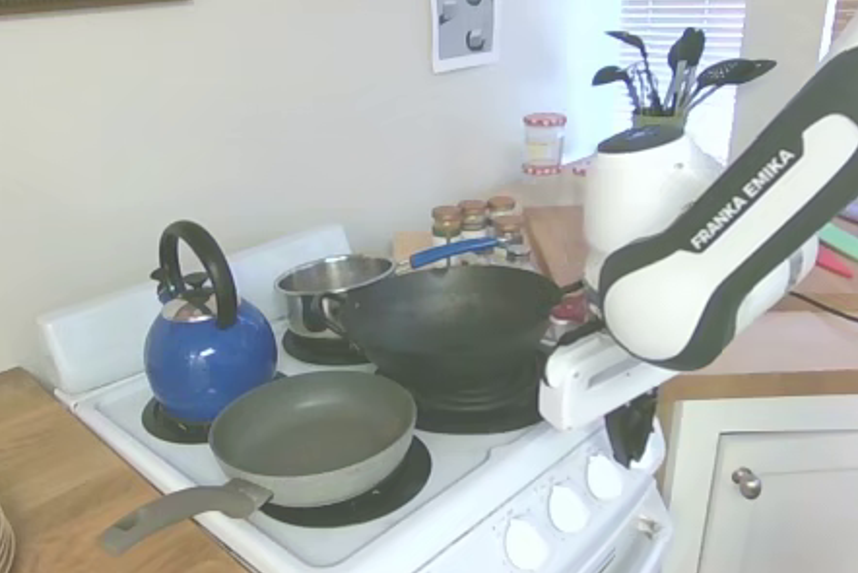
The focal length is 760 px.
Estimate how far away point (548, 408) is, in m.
0.693
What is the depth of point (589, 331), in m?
0.667
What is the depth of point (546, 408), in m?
0.696
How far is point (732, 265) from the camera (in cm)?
46.9
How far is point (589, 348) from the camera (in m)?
0.670
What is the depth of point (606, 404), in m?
0.698
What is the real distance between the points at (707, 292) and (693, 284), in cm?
0.9
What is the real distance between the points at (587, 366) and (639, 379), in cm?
7.7
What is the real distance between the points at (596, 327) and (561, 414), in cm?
8.3
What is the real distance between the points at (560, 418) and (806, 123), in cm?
34.2
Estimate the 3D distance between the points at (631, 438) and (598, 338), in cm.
13.6
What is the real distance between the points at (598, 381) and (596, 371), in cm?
1.2
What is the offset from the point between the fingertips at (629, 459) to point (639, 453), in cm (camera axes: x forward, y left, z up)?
-1.4, -0.5, 0.9
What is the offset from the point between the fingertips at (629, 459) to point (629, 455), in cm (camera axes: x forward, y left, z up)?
-2.2, 0.8, 0.9
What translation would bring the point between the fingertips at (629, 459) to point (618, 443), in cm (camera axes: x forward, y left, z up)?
-1.6, 1.8, 1.9
